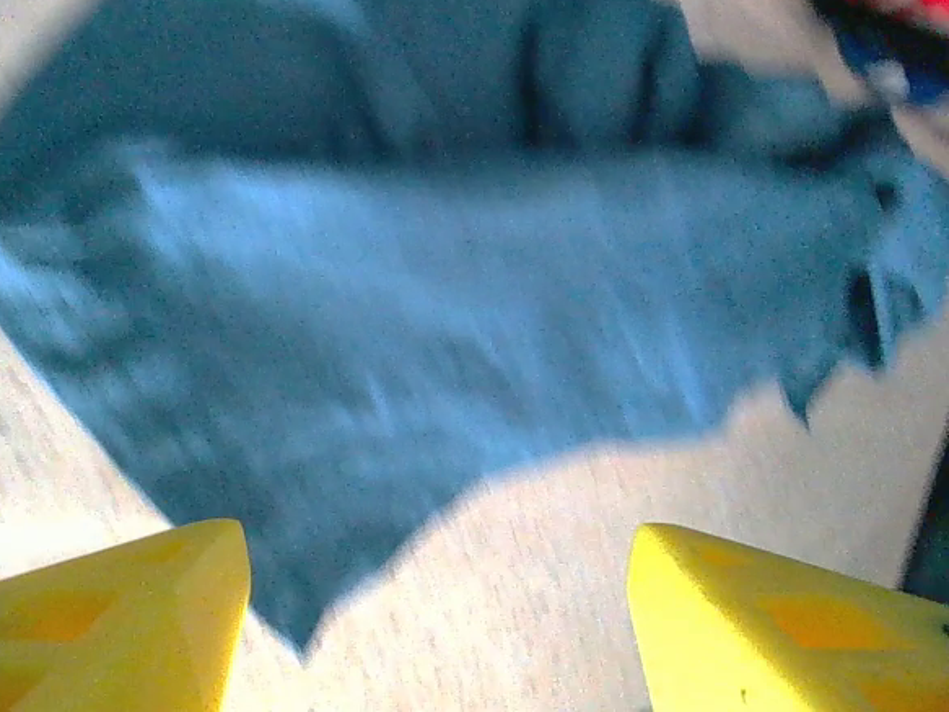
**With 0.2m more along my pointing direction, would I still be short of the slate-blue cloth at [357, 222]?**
No

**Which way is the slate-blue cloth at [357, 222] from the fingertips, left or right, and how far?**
Approximately 25mm left.

